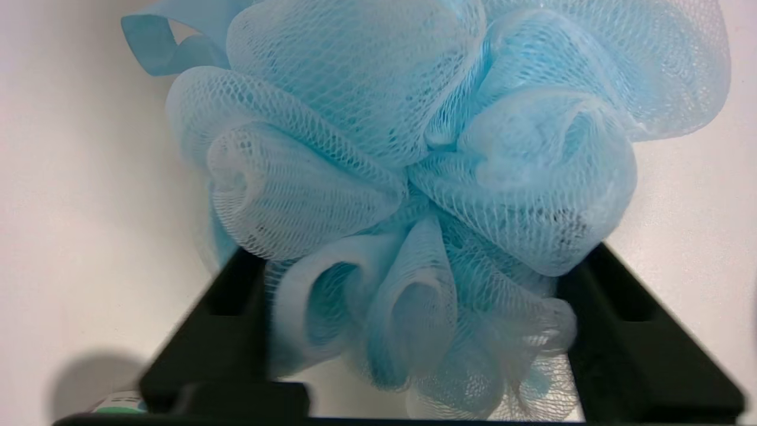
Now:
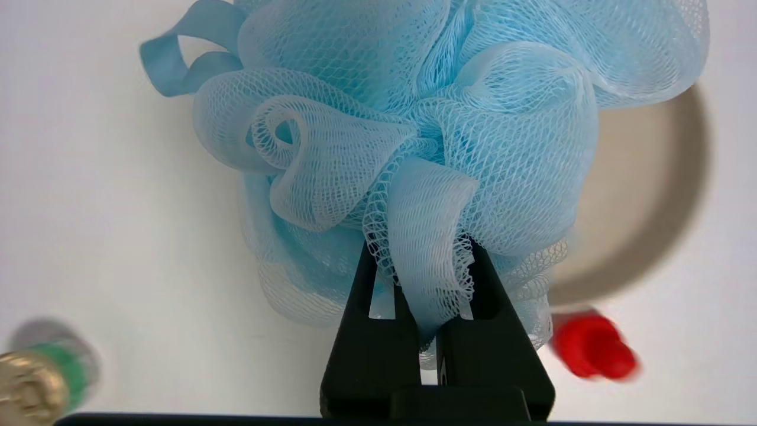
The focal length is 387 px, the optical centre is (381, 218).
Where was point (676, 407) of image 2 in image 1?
out of view
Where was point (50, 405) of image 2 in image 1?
out of view
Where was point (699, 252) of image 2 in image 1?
out of view
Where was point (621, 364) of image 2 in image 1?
out of view
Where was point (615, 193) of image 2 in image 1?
out of view
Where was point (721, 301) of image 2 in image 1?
out of view
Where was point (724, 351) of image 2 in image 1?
out of view
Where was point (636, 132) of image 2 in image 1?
out of view
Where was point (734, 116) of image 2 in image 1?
out of view
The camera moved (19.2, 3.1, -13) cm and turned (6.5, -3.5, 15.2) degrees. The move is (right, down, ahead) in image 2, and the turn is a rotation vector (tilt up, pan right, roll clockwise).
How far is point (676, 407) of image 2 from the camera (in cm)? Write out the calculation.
Match in image 1: out of view, so can't triangulate
Depth ≈ 29.6 cm
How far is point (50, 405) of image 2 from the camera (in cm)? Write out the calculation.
Match in image 1: out of view, so can't triangulate
Depth ≈ 27.9 cm
